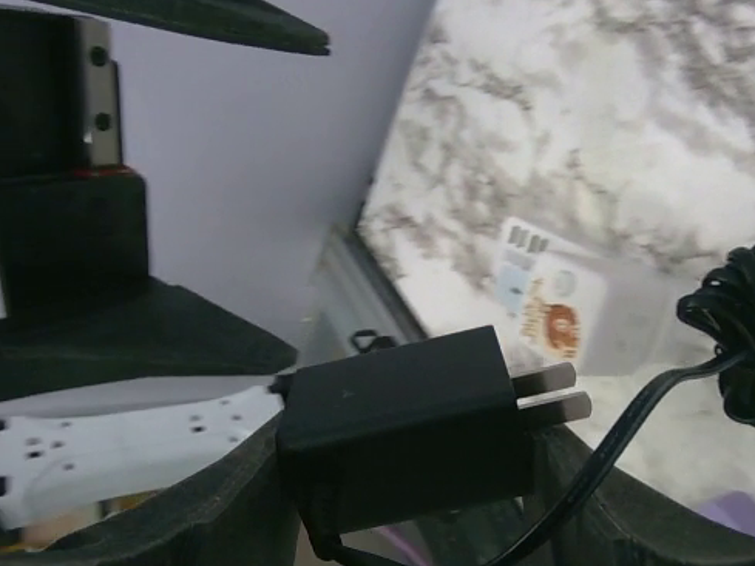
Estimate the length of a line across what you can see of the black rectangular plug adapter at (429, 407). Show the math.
True size ≈ 3.7 cm
Edges: (415, 344), (452, 509)
Size in pixels = √((452 - 415)² + (509 - 344)²) = 169 px
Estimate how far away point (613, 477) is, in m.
0.096
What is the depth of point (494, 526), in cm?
50.9
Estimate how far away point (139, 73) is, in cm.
55.0
